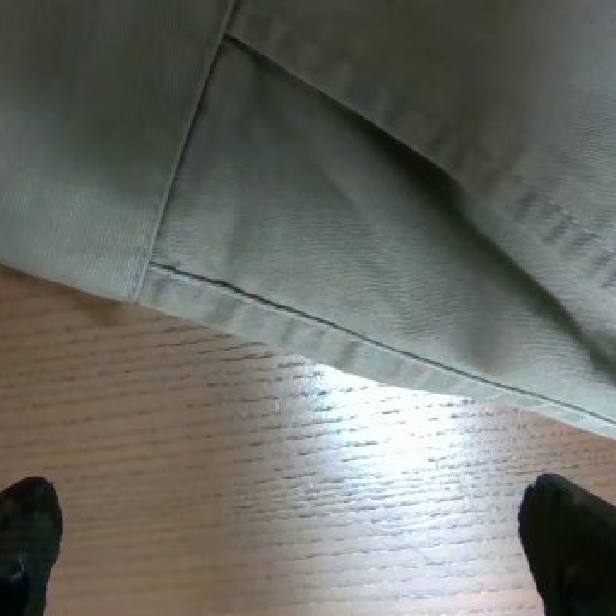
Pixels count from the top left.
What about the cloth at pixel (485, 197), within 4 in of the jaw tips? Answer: yes
